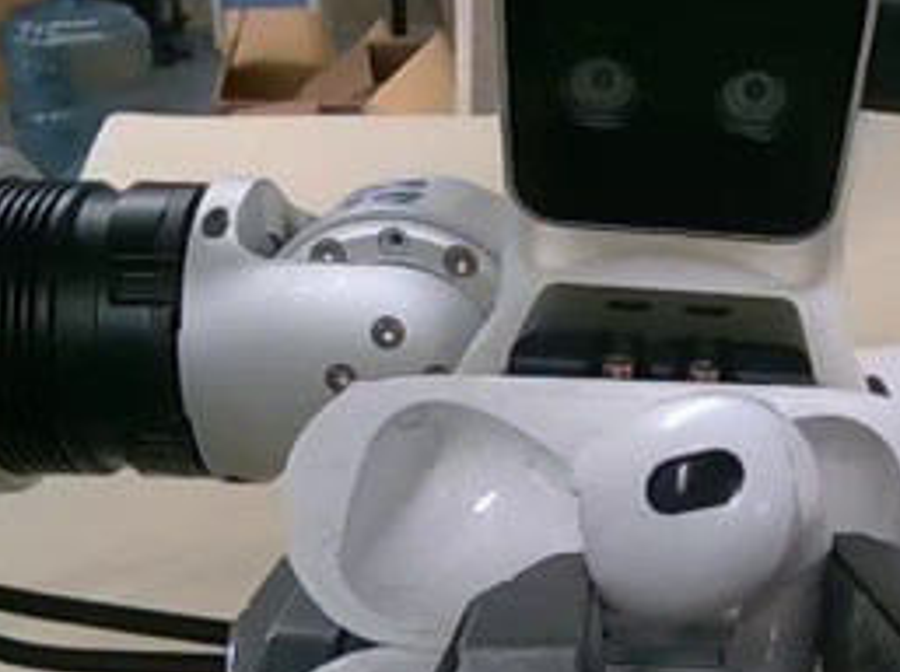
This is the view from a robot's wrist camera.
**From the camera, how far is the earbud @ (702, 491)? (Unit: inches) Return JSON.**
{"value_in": 3.7}

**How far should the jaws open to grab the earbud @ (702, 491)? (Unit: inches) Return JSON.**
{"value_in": 0.6}

